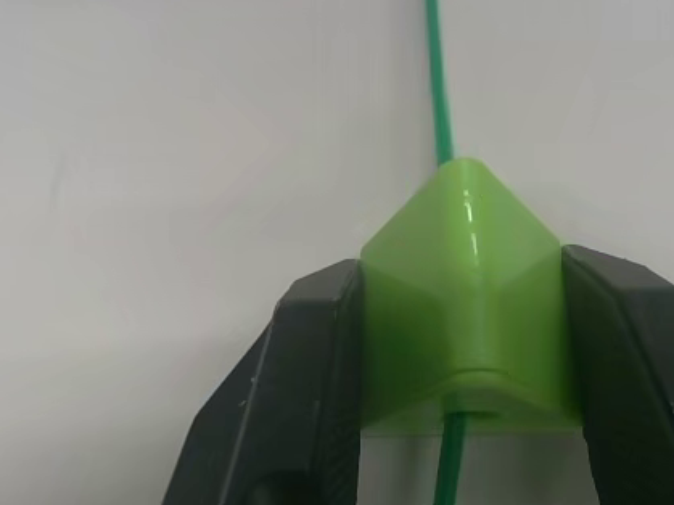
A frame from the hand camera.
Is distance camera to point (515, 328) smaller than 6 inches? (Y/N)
Y
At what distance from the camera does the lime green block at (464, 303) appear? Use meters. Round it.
Roughly 0.08 meters
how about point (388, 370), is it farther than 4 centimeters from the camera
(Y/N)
Y
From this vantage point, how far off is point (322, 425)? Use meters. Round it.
Roughly 0.06 meters
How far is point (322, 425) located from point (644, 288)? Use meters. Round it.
Roughly 0.04 meters
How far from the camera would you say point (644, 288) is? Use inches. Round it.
Roughly 3 inches
